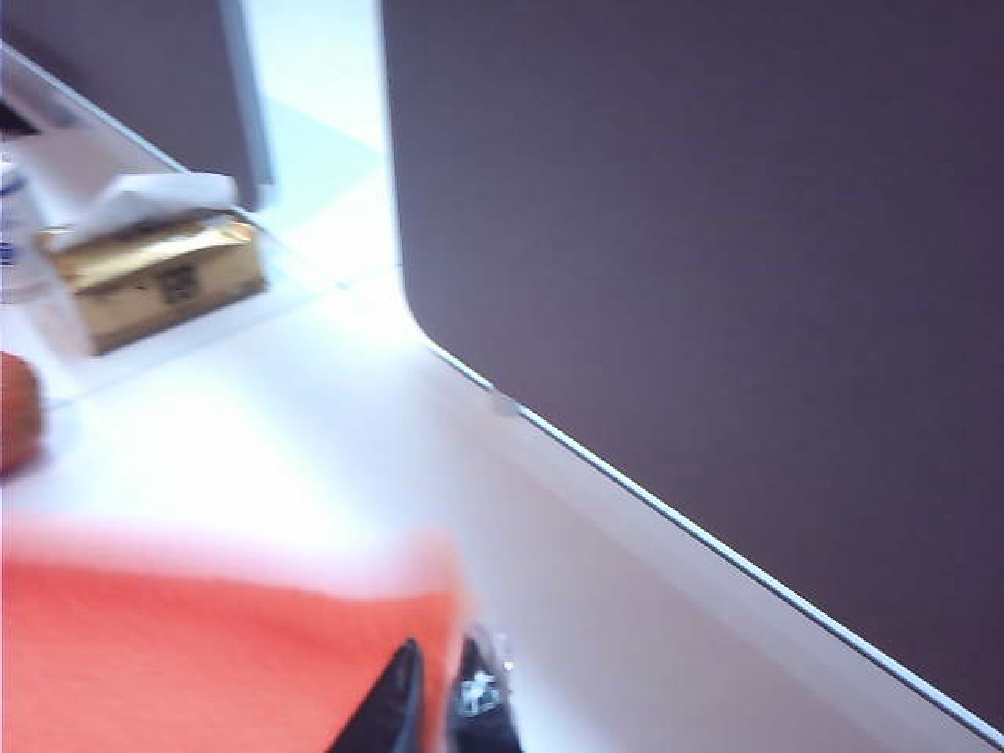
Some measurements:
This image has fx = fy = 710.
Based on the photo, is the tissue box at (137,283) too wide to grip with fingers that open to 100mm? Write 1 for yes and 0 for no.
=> 0
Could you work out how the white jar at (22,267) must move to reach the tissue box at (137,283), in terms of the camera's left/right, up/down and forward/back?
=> 116mm to the right, then 19mm down, then 51mm back
